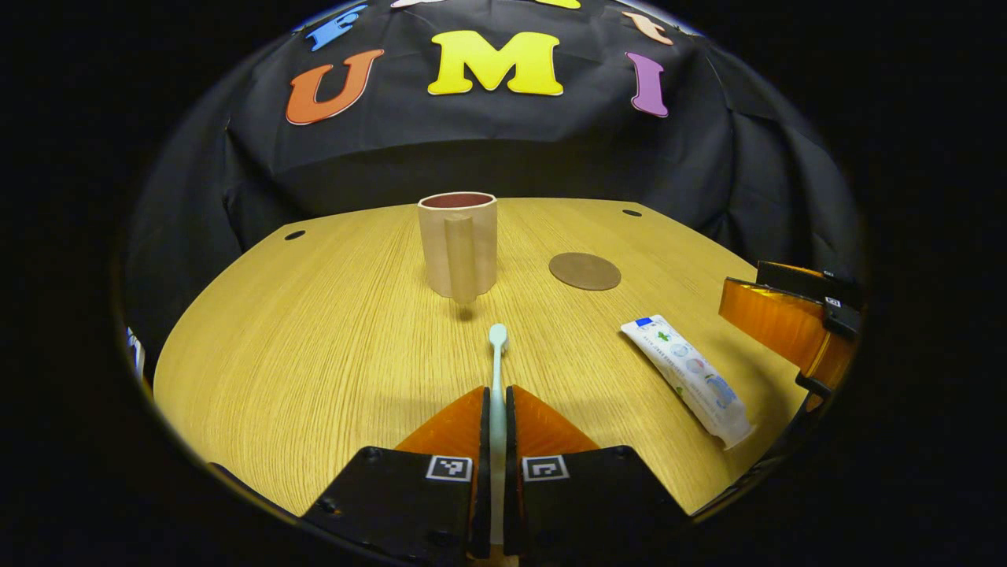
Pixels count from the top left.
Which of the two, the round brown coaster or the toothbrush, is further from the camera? round brown coaster
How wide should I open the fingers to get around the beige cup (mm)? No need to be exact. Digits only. 68
